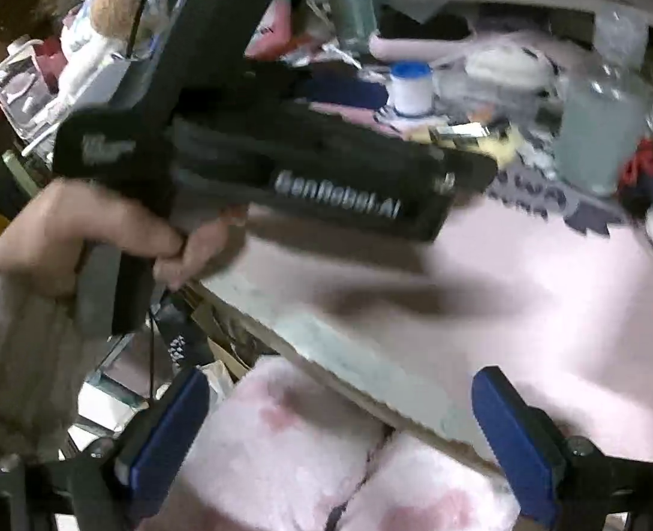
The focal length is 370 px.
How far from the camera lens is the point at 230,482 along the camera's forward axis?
27.3cm

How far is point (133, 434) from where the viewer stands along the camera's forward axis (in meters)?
0.077

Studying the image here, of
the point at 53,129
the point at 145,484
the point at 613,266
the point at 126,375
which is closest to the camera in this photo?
the point at 145,484

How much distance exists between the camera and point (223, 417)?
0.309m

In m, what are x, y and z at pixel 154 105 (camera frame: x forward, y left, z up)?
(0.087, 0.048, 0.044)

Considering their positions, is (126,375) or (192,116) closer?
(192,116)

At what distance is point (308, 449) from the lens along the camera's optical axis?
0.293 m

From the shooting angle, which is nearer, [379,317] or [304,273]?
[379,317]

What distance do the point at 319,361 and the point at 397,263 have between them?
0.195ft

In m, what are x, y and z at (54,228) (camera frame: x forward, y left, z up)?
(0.103, 0.096, 0.013)

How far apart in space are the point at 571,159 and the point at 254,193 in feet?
0.566

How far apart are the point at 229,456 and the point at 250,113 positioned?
0.288 metres

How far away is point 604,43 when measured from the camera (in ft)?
0.365

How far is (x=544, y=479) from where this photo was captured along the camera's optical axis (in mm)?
61

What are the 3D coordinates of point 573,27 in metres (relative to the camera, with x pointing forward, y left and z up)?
(0.249, -0.245, 0.242)

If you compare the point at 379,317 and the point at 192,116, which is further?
the point at 379,317

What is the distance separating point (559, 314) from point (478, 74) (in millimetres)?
153

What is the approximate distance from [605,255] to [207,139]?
0.181 metres

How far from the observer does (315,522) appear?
286 millimetres

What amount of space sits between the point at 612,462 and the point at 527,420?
1.05 inches

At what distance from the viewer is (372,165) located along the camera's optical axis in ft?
0.331

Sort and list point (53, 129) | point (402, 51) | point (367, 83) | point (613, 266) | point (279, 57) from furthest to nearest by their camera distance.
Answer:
point (53, 129) → point (279, 57) → point (402, 51) → point (367, 83) → point (613, 266)

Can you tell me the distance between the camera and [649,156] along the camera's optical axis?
119 mm
